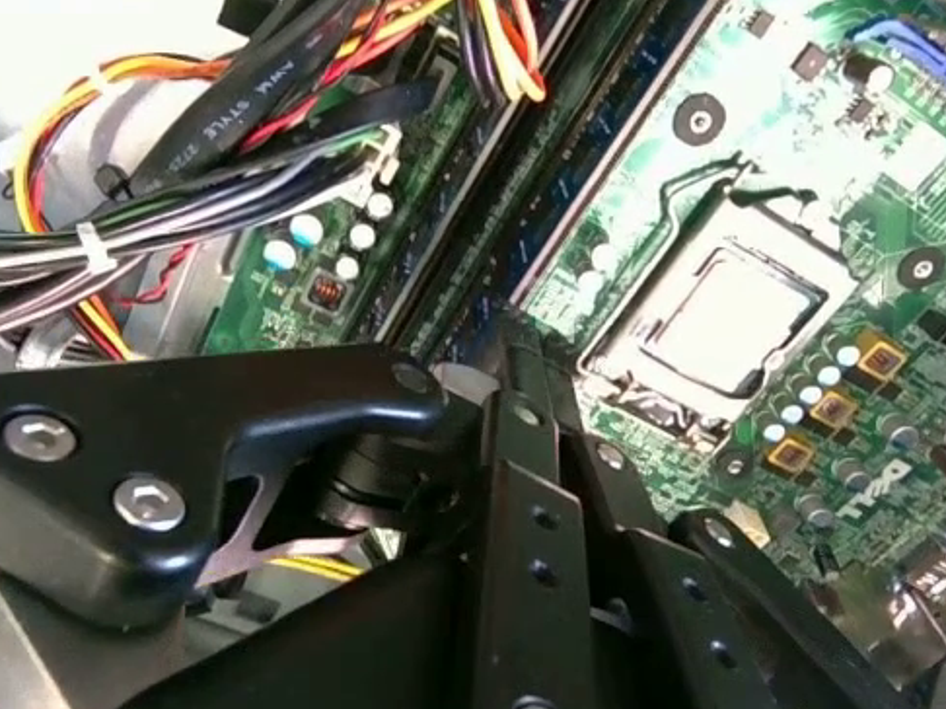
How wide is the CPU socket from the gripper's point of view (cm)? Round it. 6 centimeters
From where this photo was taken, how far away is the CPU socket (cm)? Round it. 20 centimeters
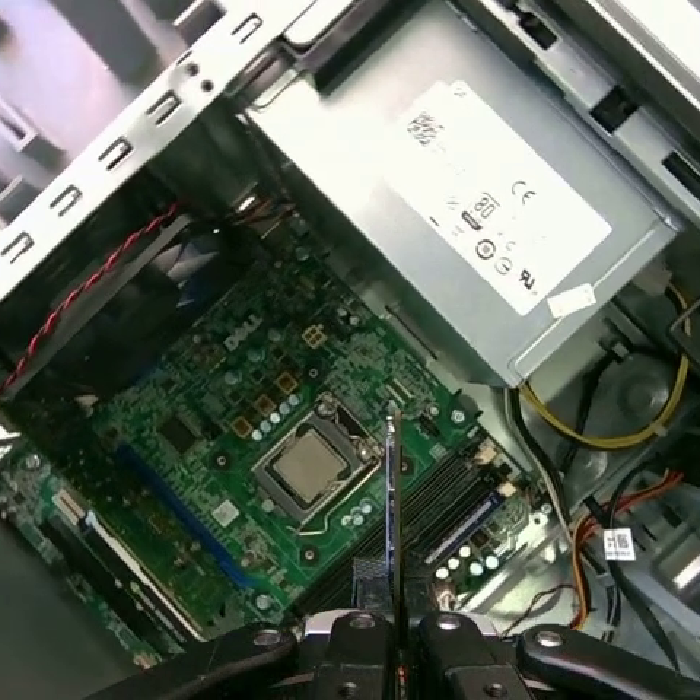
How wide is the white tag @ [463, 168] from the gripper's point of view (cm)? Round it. 4 centimeters
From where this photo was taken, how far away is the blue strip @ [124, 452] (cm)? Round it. 33 centimeters
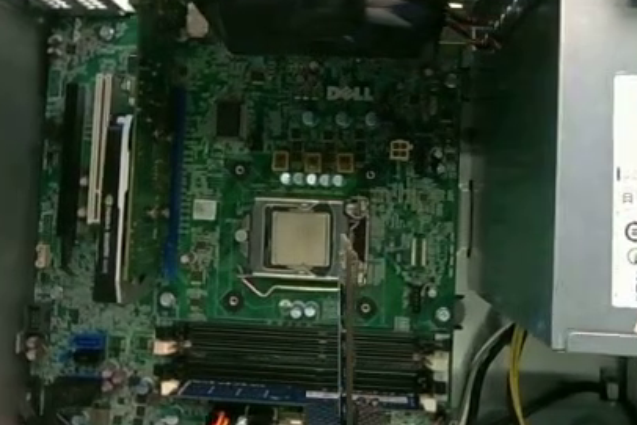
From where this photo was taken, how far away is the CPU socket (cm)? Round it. 35 centimeters
